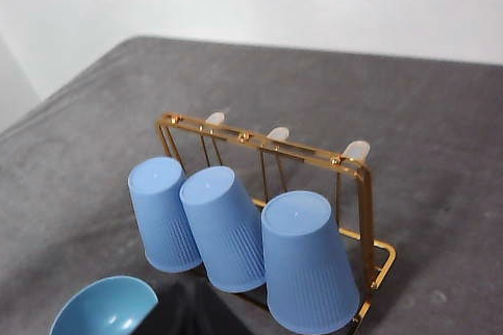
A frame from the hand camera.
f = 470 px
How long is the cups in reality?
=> About 12.5 centimeters
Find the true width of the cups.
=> About 6.9 centimeters
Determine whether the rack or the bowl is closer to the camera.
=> The rack
